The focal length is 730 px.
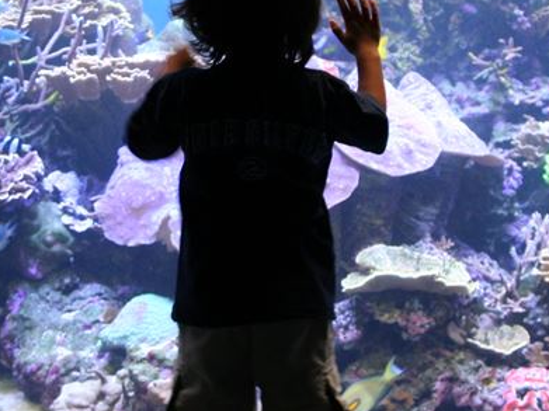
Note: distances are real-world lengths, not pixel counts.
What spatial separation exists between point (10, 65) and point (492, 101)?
4592 mm

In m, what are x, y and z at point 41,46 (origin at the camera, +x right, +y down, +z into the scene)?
(-2.23, -1.52, 6.82)

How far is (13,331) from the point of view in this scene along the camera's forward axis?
17.5 ft

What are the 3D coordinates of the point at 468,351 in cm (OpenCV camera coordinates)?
(126, 93, 490)

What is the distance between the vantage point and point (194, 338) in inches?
62.2

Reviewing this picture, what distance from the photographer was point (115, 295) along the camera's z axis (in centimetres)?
569

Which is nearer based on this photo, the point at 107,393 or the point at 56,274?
the point at 107,393

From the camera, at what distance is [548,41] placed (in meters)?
7.55

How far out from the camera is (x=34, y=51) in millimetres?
6769

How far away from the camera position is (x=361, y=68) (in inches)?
64.5

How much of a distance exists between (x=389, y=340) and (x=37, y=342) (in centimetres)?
248

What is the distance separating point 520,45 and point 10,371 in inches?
224

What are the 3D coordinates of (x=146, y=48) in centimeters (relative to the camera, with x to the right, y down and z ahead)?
(-144, -177, 802)

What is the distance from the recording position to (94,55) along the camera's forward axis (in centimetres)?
673

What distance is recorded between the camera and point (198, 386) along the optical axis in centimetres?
158

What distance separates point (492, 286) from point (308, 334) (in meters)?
4.09

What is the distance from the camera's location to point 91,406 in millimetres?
4696

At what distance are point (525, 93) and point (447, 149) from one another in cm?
210

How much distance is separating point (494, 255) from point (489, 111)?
5.72 ft
